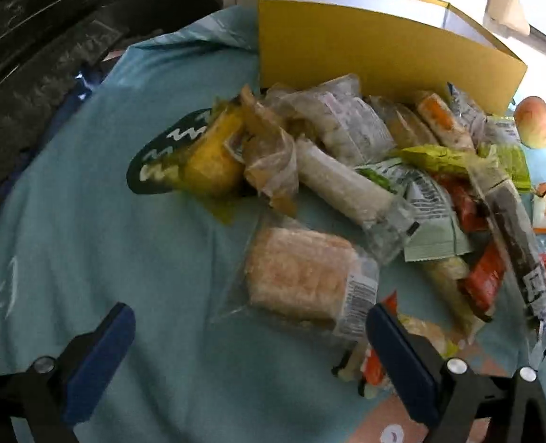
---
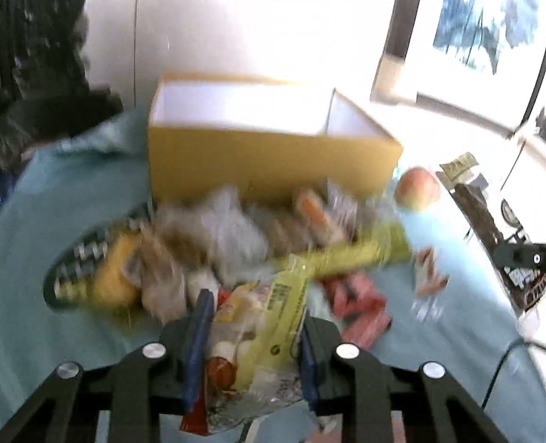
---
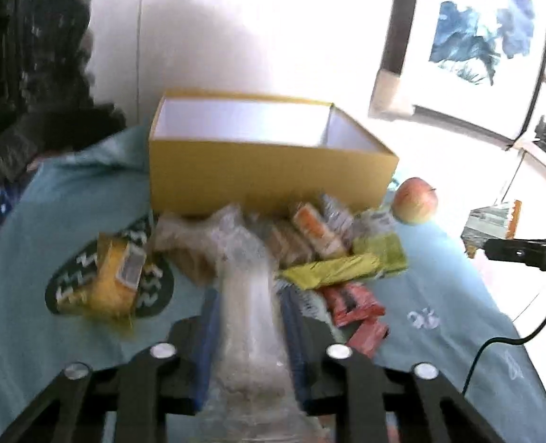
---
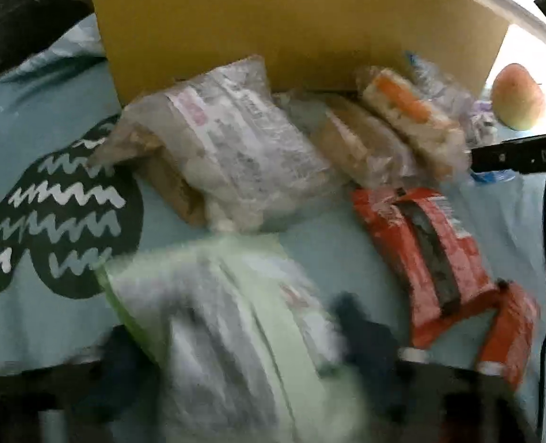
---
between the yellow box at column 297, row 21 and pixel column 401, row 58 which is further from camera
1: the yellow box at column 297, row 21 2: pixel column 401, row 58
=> 2
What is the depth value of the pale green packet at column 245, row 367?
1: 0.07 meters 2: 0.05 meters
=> 1
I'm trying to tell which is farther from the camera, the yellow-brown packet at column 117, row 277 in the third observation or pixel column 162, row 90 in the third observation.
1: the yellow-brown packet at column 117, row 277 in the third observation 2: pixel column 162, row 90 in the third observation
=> 2
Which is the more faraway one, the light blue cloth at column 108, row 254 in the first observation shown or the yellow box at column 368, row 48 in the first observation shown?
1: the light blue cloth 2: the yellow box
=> 2
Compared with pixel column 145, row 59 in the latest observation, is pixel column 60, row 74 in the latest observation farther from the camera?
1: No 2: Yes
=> 2
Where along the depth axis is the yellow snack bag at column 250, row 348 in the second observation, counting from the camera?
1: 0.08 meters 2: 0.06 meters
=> 1
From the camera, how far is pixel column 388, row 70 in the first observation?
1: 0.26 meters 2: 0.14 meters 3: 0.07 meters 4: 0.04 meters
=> 1
